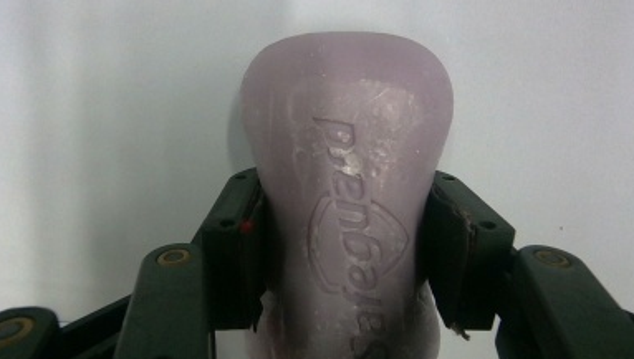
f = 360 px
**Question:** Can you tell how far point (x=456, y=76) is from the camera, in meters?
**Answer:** The estimated depth of point (x=456, y=76) from the camera is 0.106 meters.

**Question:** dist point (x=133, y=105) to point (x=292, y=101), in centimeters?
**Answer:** Measured in 3D, the distance from point (x=133, y=105) to point (x=292, y=101) is 6.3 centimeters.

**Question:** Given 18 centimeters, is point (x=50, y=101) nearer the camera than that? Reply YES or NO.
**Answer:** YES.

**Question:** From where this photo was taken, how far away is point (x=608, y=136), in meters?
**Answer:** The estimated depth of point (x=608, y=136) from the camera is 0.109 meters.

